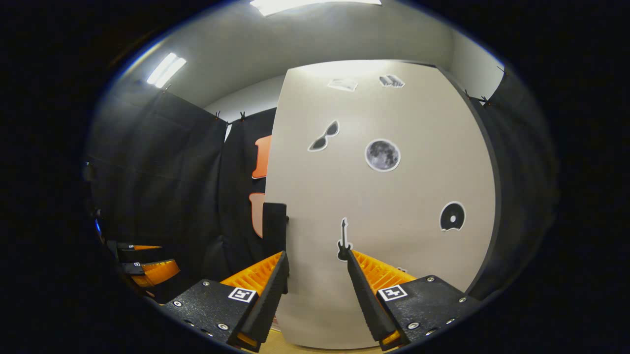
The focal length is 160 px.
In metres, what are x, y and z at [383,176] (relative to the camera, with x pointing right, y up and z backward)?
(0.074, 0.006, -0.164)

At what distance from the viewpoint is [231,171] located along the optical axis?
0.734 meters

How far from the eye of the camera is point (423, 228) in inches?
5.77

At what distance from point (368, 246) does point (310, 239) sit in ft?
0.216

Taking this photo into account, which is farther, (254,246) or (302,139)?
(254,246)

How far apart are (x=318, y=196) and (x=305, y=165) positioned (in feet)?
0.140

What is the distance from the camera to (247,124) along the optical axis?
770 mm

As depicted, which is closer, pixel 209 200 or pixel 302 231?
pixel 302 231

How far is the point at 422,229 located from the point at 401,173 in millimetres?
80

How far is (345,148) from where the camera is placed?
17.3cm

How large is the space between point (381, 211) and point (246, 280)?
5.82 inches

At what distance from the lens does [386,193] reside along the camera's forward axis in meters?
0.161

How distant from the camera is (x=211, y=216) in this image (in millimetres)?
713

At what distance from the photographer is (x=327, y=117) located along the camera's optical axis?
17.9 centimetres

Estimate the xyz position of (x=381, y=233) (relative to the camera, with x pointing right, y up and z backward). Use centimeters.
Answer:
(7.2, -6.6, -15.7)

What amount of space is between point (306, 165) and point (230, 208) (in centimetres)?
69.1

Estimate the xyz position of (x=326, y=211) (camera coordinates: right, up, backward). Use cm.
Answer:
(1.1, -3.8, -17.0)

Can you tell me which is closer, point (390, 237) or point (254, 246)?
point (390, 237)

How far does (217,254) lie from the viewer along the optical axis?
667 millimetres

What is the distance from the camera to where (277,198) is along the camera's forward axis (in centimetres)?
17.9

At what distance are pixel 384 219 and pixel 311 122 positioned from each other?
0.154m
